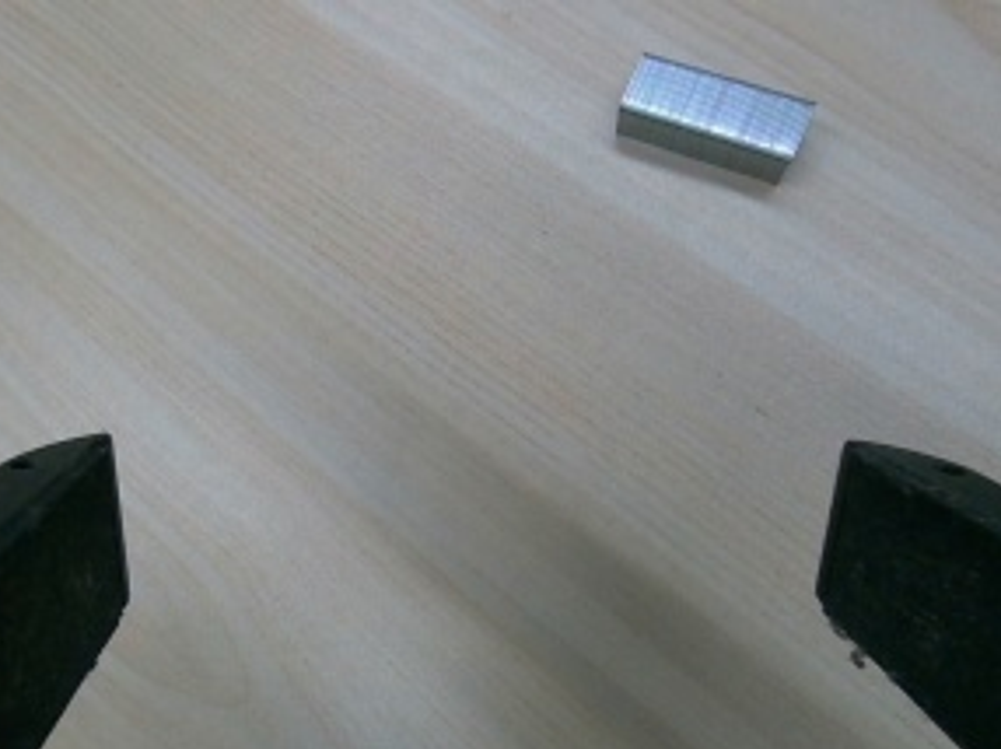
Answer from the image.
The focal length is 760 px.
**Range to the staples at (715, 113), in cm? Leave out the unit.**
14.3

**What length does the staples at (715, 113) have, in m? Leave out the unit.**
0.034

